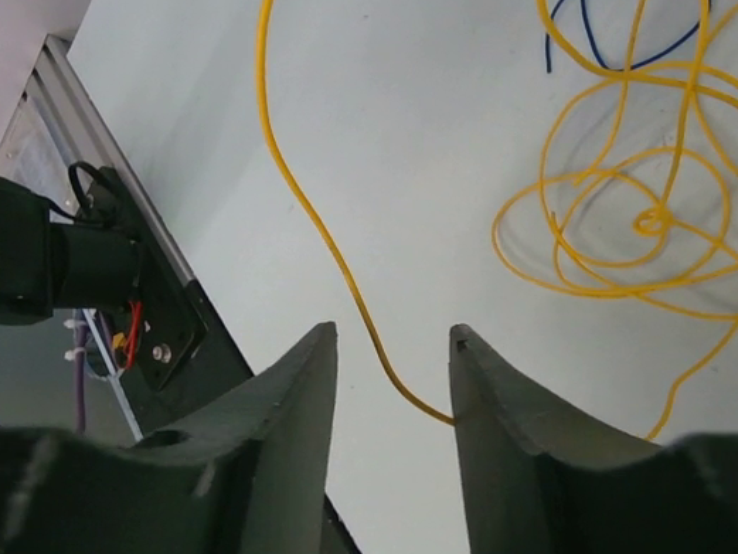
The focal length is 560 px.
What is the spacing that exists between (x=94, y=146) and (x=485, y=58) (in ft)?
1.275

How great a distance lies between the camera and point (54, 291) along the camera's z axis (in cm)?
38.3

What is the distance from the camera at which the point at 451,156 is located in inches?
11.33

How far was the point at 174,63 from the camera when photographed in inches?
17.65

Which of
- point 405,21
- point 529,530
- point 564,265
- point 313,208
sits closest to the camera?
point 529,530

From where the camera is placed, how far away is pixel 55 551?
0.115 feet

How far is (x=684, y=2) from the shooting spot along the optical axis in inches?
8.79

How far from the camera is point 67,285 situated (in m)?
0.389

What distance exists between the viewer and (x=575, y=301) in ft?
0.801

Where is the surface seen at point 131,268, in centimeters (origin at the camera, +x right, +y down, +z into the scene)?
(-17.8, -0.6, 42.3)

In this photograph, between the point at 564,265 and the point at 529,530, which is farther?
the point at 564,265

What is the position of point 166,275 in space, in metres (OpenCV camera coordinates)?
(-0.150, -0.001, 0.418)

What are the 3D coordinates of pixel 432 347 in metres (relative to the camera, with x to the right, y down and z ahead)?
(0.033, 0.037, 0.288)

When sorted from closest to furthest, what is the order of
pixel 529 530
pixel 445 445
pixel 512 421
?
pixel 529 530 → pixel 512 421 → pixel 445 445

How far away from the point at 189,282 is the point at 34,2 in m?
0.365

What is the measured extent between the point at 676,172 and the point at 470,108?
0.346 feet

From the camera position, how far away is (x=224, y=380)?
379mm

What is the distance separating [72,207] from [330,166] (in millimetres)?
302

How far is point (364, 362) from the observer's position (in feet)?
1.030

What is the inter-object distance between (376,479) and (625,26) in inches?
10.12

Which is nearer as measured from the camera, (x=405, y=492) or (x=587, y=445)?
(x=587, y=445)

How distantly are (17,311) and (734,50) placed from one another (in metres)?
0.411

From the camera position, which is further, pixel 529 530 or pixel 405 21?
pixel 405 21
